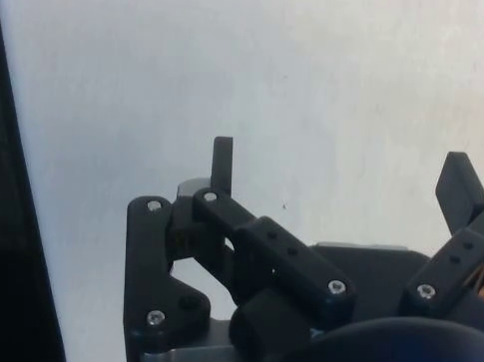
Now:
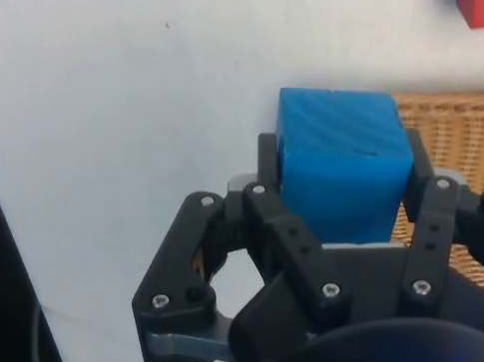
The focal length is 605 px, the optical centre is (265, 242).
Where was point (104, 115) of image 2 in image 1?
[196, 272]
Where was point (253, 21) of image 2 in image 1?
[369, 214]
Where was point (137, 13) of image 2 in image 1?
[257, 196]
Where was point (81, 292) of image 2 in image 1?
out of view
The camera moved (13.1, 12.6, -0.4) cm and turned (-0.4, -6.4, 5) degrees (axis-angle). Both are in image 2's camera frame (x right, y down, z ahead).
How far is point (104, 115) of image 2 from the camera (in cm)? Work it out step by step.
In image 1: (196, 272)
Lens distortion: small
With the camera's turn undone = (196, 272) rotated by (0.4, 6.4, -5) degrees = (266, 271)
Parallax in x = 266 − 104 = 162 px
Pixels from centre = 266 − 265 = 1 px
Depth = (focal length × move right − pixels from centre × move ahead) ÷ parallax = (605 × 13.1 − 1 × (-0.4)) ÷ 162 = (7925.5 − (-0.4)) ÷ 162 = 7925.9 ÷ 162 = 48.9 cm
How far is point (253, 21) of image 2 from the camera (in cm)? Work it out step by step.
In image 1: (369, 214)
Lens distortion: small
With the camera's turn undone = (369, 214) rotated by (0.4, 6.4, -5) degrees = (437, 197)
Parallax in x = 437 − 253 = 184 px
Pixels from centre = 437 − 265 = 172 px
Depth = (focal length × move right − pixels from centre × move ahead) ÷ parallax = (605 × 13.1 − 172 × (-0.4)) ÷ 184 = (7925.5 − (-68.8)) ÷ 184 = 7994.3 ÷ 184 = 43.4 cm
